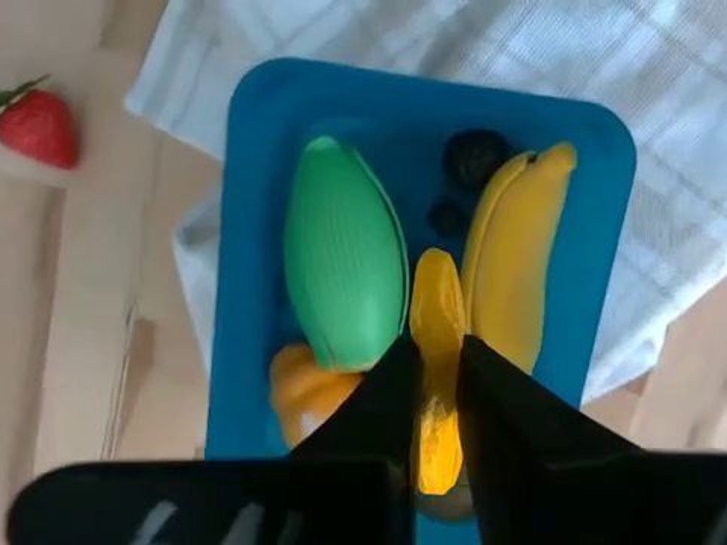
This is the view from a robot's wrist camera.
Checking: how far is the green fruit @ [341, 273] from my camera right now? Use a full sentence. -> The image puts the green fruit @ [341, 273] at a depth of 182 millimetres.
Okay, how far behind the spot at pixel [243, 454] does the spot at pixel [137, 96] sit? Use a full sentence. -> From the camera, the spot at pixel [137, 96] is more distant than the spot at pixel [243, 454] by 37 millimetres.
Depth to the yellow banana @ [517, 259], please. Use a full sentence. -> The camera sees the yellow banana @ [517, 259] at a depth of 185 millimetres.
What's the camera depth reading for the spot at pixel [41, 186]? Use a full sentence. -> In camera coordinates, the spot at pixel [41, 186] has a depth of 256 millimetres.
Check whether the spot at pixel [162, 280] lies at a greater depth than the spot at pixel [585, 40]. -> yes
Quick one: depth of the spot at pixel [361, 200]? Use a full sentence. -> The depth of the spot at pixel [361, 200] is 184 millimetres.
What's the 3D distance the spot at pixel [243, 454] to the yellow banana @ [517, 259]? Use a full sentence. -> The spot at pixel [243, 454] and the yellow banana @ [517, 259] sit about 134 millimetres from each other.
What's the camera's distance to the spot at pixel [274, 130]? Use a full sentence. -> From the viewpoint of this photo, the spot at pixel [274, 130] is 169 millimetres away.
